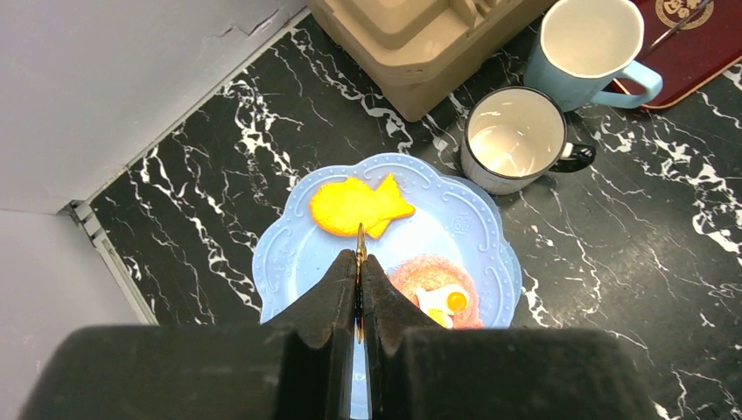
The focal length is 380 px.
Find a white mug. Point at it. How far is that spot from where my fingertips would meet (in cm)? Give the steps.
Where the fingertips would meet: at (358, 258), depth ~ 14.9 cm
White mug: at (516, 146), depth ~ 34.9 cm
Forward = object depth - fingertip depth = 34.9 - 14.9 = 20.0 cm
Right of the fingertips ~ 14.3 cm
Down from the fingertips ~ -8.0 cm
Straight-line distance = sqrt(forward**2 + right**2 + down**2) = sqrt(20.0**2 + 14.3**2 + (-8.0)**2) = 25.9 cm
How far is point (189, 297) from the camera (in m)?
0.483
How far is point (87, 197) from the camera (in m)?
0.539
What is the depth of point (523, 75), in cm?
40.9
